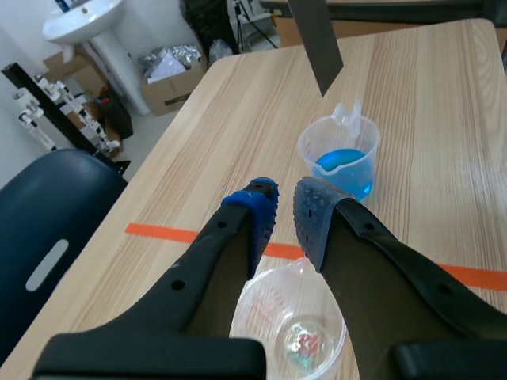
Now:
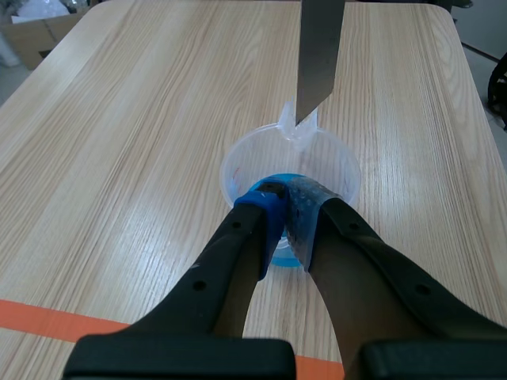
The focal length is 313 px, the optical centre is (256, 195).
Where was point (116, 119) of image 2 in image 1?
[233, 131]
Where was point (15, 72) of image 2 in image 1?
[147, 119]
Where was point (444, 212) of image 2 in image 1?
[461, 168]
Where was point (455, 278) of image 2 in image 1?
[463, 208]
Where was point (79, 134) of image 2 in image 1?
[211, 141]
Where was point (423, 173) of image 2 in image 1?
[448, 145]
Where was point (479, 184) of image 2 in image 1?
[494, 148]
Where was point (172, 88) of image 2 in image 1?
[268, 108]
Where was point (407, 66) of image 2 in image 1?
[446, 71]
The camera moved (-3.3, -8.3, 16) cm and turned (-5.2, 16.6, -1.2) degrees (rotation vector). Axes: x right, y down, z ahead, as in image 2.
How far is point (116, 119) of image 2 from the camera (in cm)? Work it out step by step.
Match in image 1: (233, 131)
Lens distortion: small
Corrected for the turn = (233, 131) rotated by (5.2, -16.6, 1.2) degrees = (137, 94)
Parallax in y = 94 - 119 = -25 px
Pixels from centre = 94 - 195 = -101 px
Depth = (focal length * move down - pixels from centre * move ahead) / parallax = (313 * (-8.3) - (-101) * 16) / (-25) = (-2597.9 - (-1616)) / (-25) = -981.9 / (-25) = 39.3 cm
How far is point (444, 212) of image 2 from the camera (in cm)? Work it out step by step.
Match in image 1: (461, 168)
Lens distortion: small
Corrected for the turn = (461, 168) rotated by (5.2, -16.6, 1.2) degrees = (352, 147)
Parallax in x = 352 - 444 = -92 px
Pixels from centre = 352 - 256 = 96 px
Depth = (focal length * move right - pixels from centre * move ahead) / parallax = (313 * (-3.3) - 96 * 16) / (-92) = (-1032.9 - 1536) / (-92) = -2568.9 / (-92) = 27.9 cm
